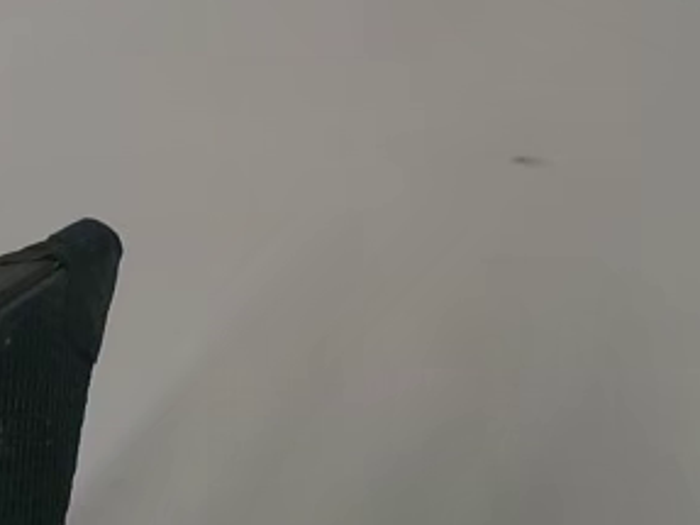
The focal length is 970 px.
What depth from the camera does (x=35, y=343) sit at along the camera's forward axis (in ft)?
0.266

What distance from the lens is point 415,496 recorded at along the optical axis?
15.7cm

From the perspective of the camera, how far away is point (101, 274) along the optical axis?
0.102 meters

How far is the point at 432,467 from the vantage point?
160 millimetres

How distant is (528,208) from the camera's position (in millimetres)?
214
